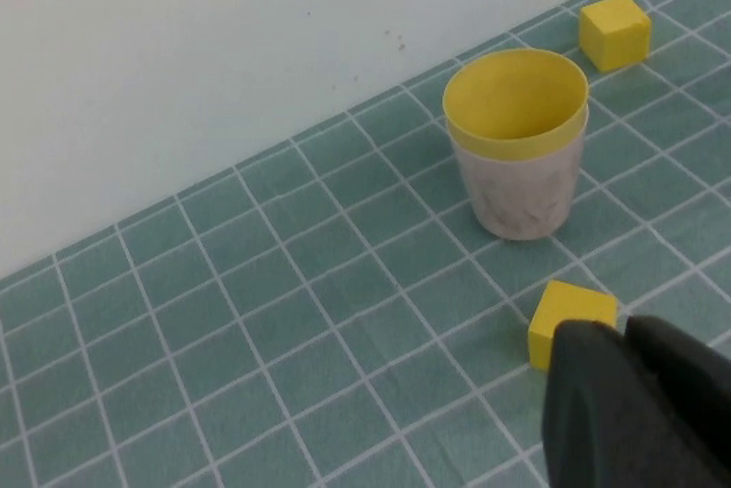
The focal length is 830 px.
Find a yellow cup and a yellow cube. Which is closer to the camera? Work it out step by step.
Yellow cup: at (517, 102), depth ~ 51.1 cm
Yellow cube: at (614, 25), depth ~ 59.2 cm
Compare the depths: 51.1 < 59.2
Closer: yellow cup
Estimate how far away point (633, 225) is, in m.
0.51
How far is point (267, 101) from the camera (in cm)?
61.4
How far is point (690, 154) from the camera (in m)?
0.54
